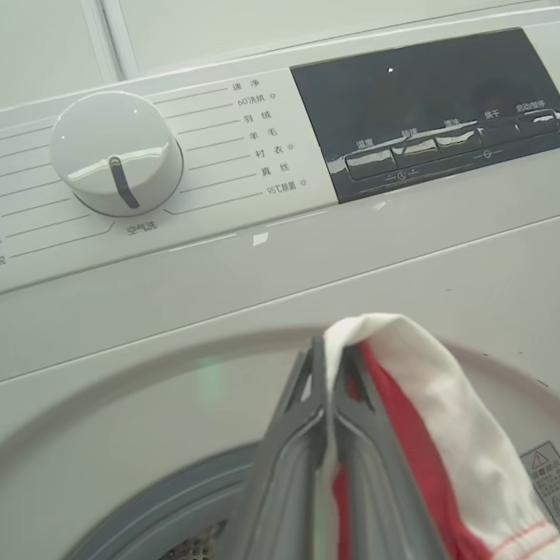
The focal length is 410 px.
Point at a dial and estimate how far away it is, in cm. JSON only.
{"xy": [116, 154], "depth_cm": 16.9}
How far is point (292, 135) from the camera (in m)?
0.193
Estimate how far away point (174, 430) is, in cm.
17.7
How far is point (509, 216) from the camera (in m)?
0.196
